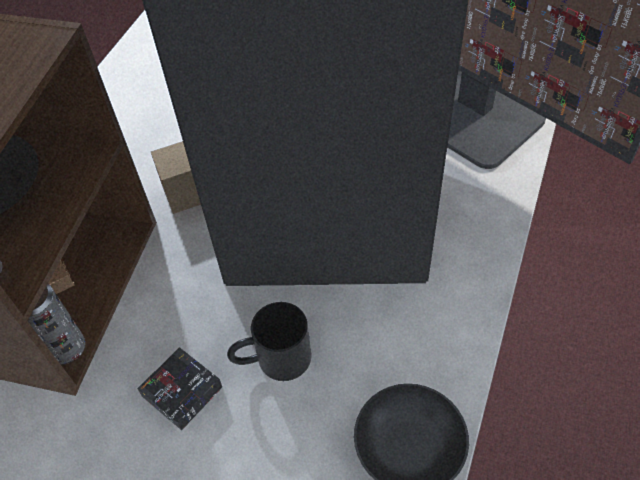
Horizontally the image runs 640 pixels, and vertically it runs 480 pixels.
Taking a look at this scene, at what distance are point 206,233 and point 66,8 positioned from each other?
178.1 cm

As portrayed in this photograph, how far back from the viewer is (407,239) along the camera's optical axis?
91.7cm

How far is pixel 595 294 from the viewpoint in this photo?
66.52 inches

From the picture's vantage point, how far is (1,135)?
2.269ft

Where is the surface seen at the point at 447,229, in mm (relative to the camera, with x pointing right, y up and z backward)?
(192, 16, -1056)

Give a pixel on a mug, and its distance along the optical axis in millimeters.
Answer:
(277, 335), 957 millimeters

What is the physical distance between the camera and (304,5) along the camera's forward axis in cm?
63.3

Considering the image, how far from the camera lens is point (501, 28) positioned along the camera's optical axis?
40.29 inches

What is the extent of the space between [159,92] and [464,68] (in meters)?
0.542

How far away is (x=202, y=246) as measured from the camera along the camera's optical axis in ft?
3.471

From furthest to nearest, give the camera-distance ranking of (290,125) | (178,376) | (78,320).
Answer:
1. (78,320)
2. (178,376)
3. (290,125)

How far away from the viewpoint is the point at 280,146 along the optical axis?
0.780m

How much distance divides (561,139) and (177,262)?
1.351 meters

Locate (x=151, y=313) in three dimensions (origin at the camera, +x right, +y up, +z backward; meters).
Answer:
(-0.238, -0.104, -0.992)

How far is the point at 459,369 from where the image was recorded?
91.9 cm

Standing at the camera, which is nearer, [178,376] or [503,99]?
[178,376]

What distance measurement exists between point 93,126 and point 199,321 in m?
0.299

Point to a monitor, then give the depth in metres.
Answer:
[547, 75], 1.014 metres

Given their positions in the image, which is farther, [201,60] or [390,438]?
[390,438]
